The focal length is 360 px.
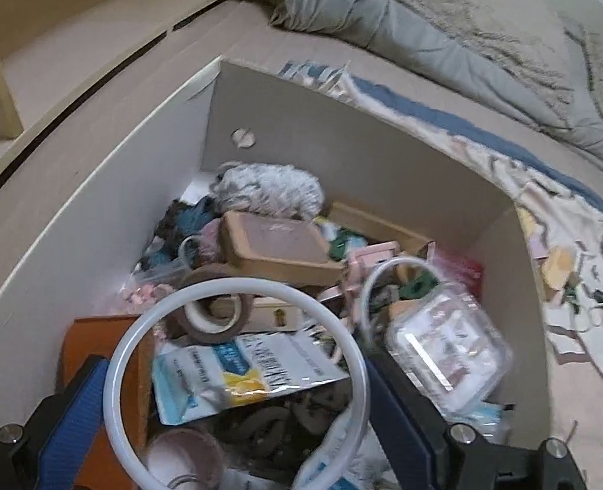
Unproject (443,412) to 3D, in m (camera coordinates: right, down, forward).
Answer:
(0.086, 0.093, 0.181)

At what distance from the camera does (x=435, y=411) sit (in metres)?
0.082

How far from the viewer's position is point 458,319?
0.735 feet

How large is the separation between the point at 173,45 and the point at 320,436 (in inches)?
23.38

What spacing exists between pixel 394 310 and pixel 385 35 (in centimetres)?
62.2

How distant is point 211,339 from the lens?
0.619 feet

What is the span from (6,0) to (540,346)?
2.639ft

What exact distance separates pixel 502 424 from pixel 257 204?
0.226m

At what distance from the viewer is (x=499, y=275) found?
25.7cm

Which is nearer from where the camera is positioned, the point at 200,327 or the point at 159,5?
the point at 200,327

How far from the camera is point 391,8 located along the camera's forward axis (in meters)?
0.602

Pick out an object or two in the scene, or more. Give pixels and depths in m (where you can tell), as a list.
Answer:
- clear case (447, 355)
- white storage box (46, 247): 0.119 m
- white plastic ring (142, 332)

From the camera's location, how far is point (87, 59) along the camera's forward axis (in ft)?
1.319

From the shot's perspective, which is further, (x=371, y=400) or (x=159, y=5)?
(x=159, y=5)

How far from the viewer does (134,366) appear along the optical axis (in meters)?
0.151

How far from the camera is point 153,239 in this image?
0.785 feet

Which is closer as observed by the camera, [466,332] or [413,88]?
[466,332]

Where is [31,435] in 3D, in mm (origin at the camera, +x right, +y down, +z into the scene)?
(-59, 44, 56)
